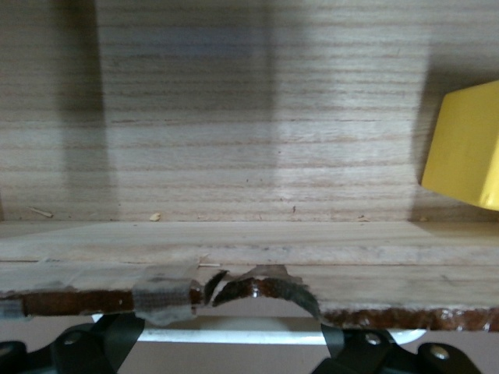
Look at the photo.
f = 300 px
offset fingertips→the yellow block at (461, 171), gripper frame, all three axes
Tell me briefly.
I'd say 115 millimetres right, 73 millimetres up and 9 millimetres back.
